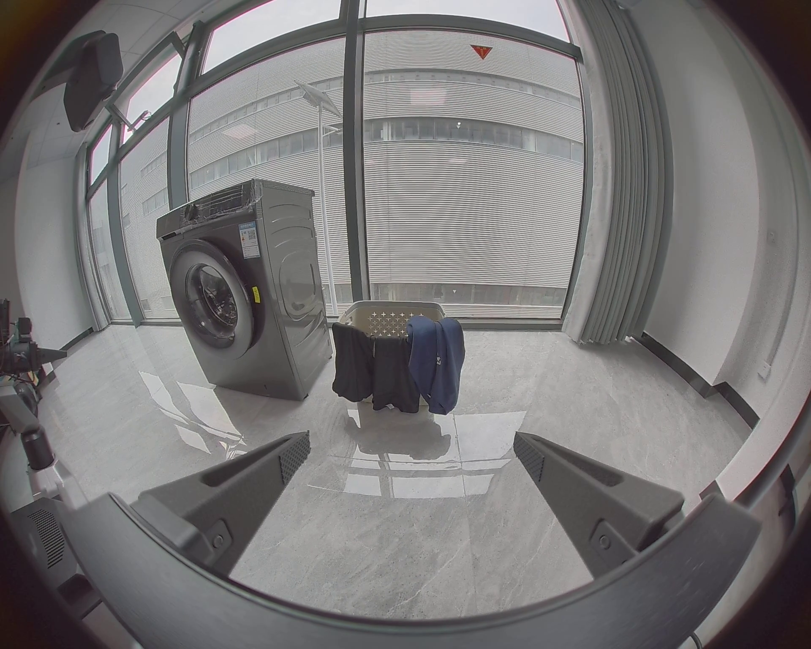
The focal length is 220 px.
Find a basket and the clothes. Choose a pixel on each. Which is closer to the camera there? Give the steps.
Basket: pixel (389, 317), depth ~ 93.8 cm
Clothes: pixel (397, 367), depth ~ 70.6 cm
Compare the depths: 70.6 < 93.8
Closer to the camera: clothes
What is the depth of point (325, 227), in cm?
124.2
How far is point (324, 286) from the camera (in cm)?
141.6
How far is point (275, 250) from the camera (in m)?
0.635
